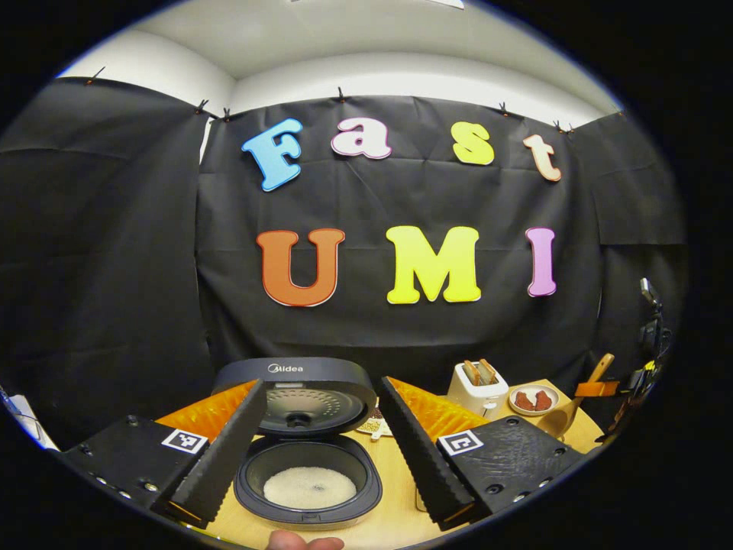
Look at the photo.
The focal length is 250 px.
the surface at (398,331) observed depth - 0.83 m
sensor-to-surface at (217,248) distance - 0.79 m
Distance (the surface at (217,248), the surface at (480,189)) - 1.05 m
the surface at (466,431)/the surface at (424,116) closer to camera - the surface at (466,431)
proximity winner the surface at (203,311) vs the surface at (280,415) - the surface at (280,415)
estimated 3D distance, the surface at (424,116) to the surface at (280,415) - 1.20 m
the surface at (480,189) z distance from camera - 0.83 m
